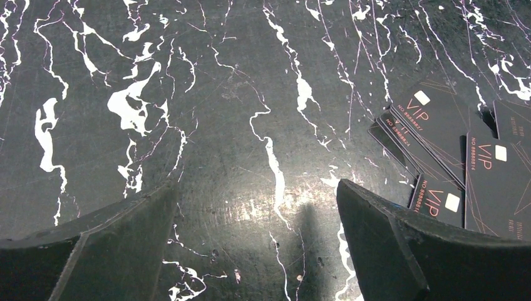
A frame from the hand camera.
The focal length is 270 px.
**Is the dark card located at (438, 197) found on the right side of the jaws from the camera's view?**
Yes

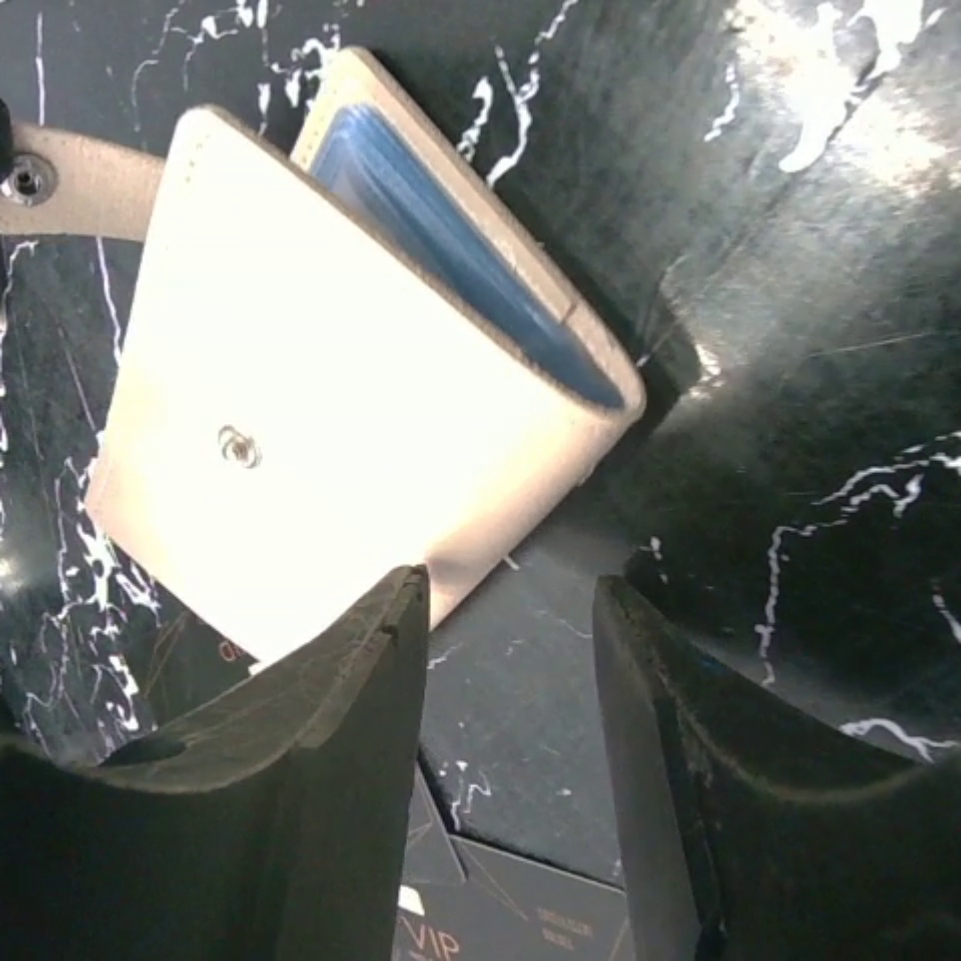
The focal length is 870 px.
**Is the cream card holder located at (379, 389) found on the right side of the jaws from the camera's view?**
No

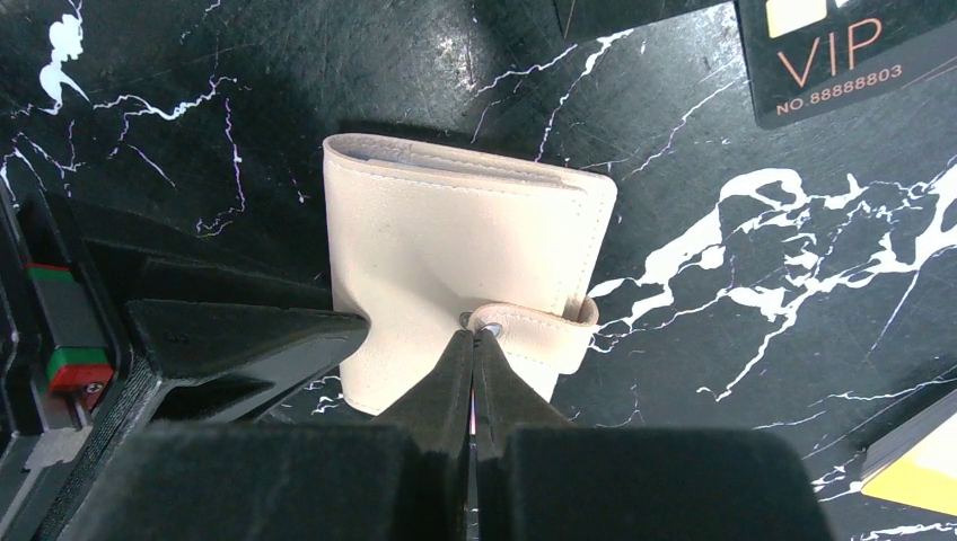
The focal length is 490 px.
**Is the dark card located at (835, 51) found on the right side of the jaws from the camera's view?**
Yes

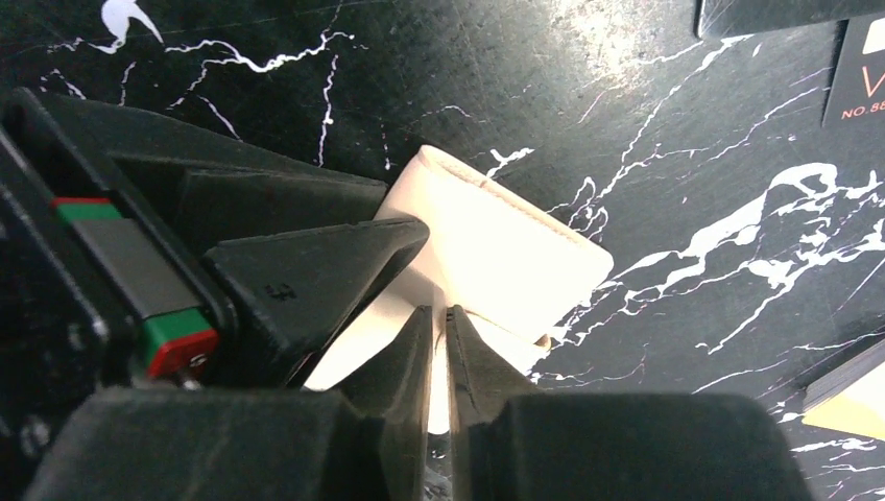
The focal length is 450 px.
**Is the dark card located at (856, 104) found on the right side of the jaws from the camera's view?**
Yes

